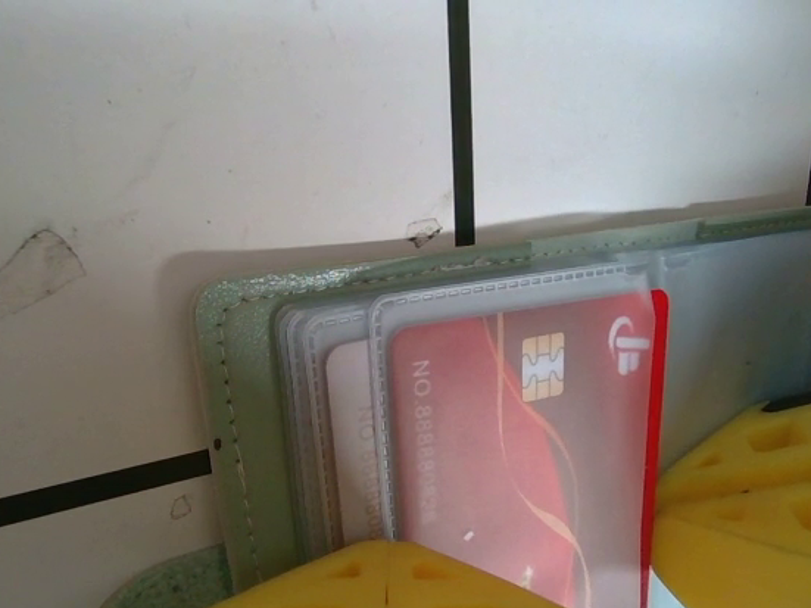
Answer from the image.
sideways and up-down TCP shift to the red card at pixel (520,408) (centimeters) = right by 2, up by 2
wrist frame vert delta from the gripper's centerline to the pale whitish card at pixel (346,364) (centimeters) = up by 3
